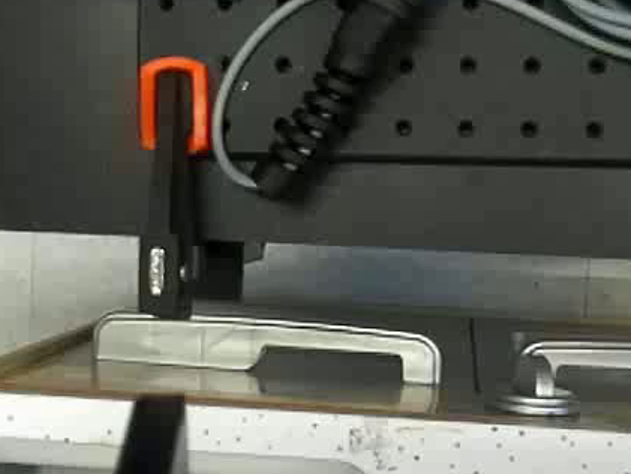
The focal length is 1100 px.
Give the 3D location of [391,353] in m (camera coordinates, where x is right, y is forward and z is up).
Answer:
(0.054, 0.774, -0.083)

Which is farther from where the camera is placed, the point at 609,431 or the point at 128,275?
the point at 128,275

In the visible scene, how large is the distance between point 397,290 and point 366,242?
61.5 centimetres

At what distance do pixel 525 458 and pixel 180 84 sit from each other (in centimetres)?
29.9

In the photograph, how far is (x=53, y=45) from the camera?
49.4 centimetres

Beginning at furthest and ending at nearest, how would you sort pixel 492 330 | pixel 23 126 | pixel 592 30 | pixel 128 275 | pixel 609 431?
pixel 128 275
pixel 492 330
pixel 609 431
pixel 23 126
pixel 592 30

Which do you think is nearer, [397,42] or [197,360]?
[397,42]

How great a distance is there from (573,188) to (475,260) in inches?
24.59

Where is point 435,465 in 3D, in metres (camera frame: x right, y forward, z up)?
(0.069, 0.626, -0.132)

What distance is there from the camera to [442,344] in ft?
2.83

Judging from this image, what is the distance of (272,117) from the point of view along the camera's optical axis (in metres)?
0.47

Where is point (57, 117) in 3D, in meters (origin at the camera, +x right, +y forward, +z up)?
(-0.116, 0.496, 0.053)

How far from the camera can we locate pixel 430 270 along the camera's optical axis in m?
1.09

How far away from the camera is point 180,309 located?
463 mm

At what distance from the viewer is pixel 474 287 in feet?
3.58

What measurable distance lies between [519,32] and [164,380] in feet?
1.18

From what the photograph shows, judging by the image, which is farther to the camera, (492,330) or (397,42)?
(492,330)

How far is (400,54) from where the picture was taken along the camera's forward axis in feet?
1.53

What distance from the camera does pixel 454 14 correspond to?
46.3 centimetres

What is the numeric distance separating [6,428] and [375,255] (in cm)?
51.5

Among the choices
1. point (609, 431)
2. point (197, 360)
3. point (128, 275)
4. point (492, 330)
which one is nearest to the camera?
point (609, 431)

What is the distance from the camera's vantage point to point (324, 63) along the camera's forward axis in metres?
0.46

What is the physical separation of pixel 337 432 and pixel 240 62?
250 millimetres
